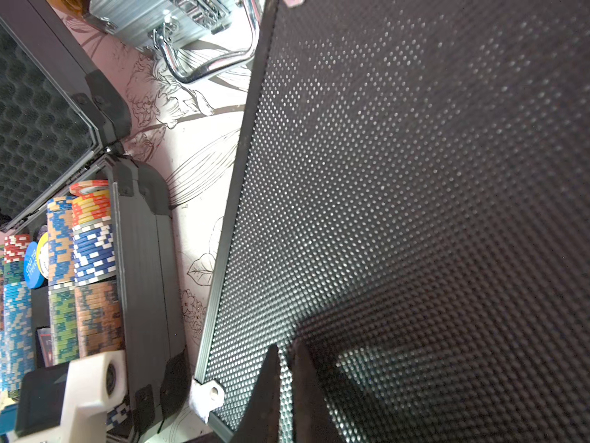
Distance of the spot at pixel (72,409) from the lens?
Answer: 0.136 metres
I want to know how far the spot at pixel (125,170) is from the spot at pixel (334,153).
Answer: 0.191 metres
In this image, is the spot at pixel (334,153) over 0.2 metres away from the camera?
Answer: no
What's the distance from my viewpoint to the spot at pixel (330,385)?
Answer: 0.094 metres
